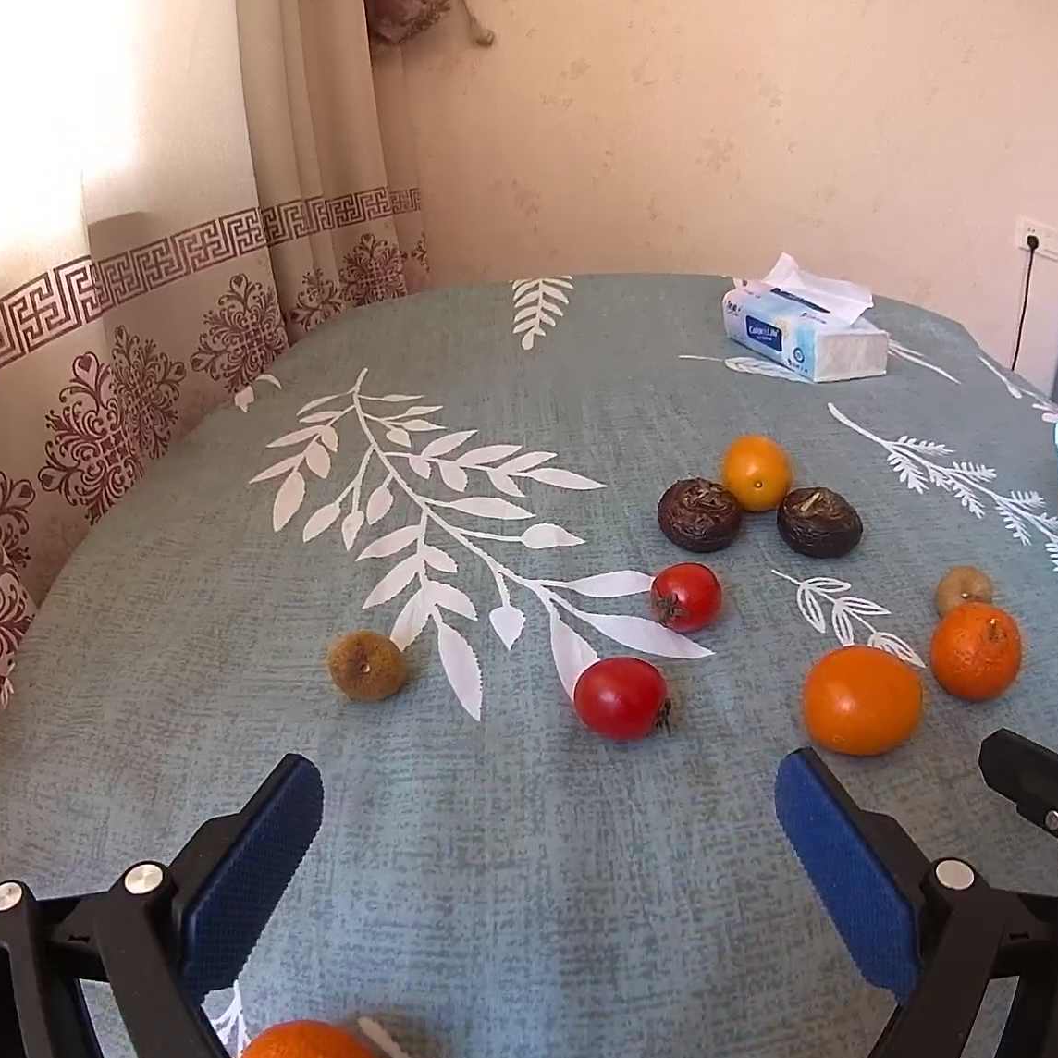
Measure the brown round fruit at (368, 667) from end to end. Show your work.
Physical size ~ 2.6 cm
Opposite edges: (351, 632), (384, 699)
Size in the image = sqrt((384 - 351)**2 + (699 - 632)**2) = 75 px
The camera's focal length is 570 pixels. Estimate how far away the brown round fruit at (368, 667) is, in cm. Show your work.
Depth = focal length * physical size / size in the image = 570 * 2.6 / 75 = 19.8 cm
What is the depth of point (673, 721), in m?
0.183
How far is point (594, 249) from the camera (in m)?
1.030
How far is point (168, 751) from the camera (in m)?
0.173
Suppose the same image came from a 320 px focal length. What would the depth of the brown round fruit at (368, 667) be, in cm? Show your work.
Depth = focal length * physical size / size in the image = 320 * 2.6 / 75 = 11.1 cm
